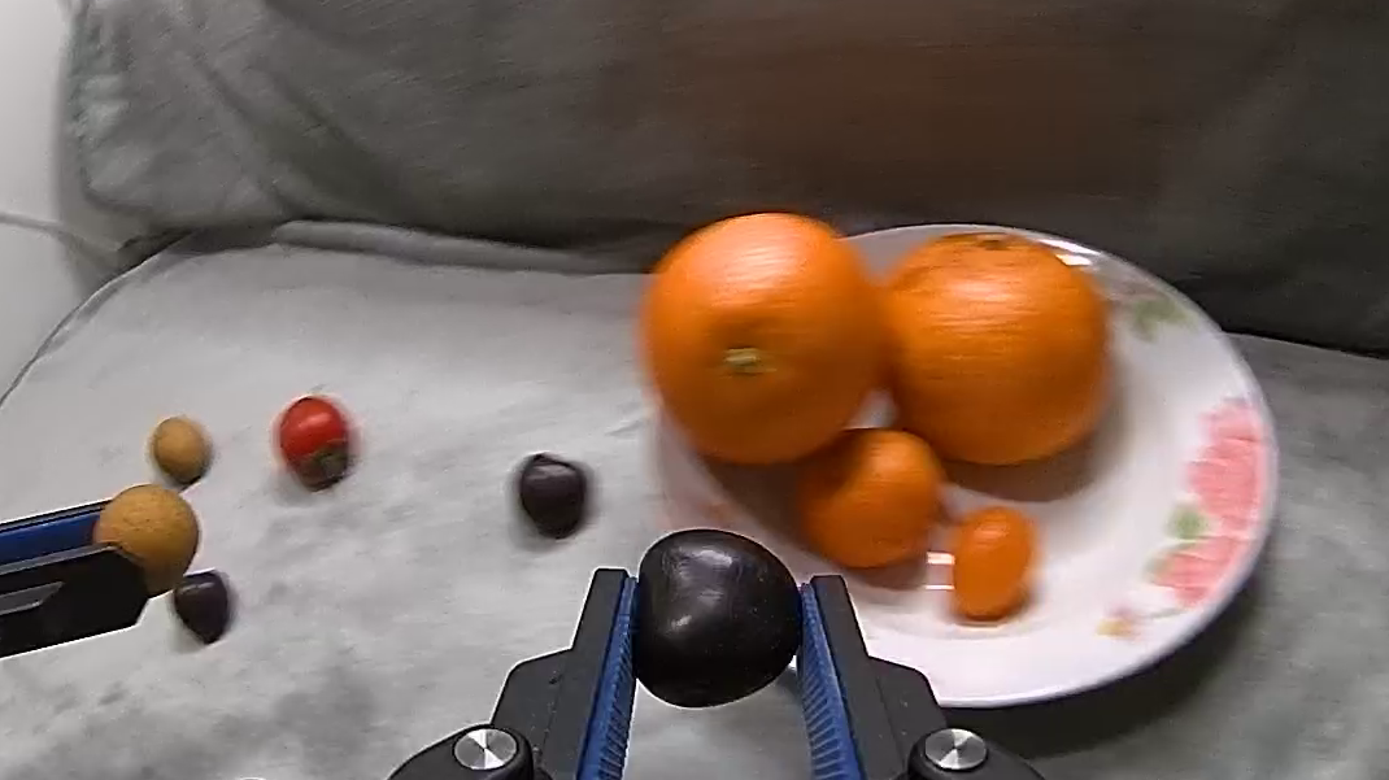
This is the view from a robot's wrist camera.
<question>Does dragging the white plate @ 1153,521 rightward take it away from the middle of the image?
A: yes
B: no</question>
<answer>A</answer>
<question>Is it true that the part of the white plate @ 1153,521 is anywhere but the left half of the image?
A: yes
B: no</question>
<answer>A</answer>
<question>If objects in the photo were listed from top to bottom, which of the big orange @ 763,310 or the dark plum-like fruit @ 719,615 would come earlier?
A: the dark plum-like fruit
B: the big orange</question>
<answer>B</answer>
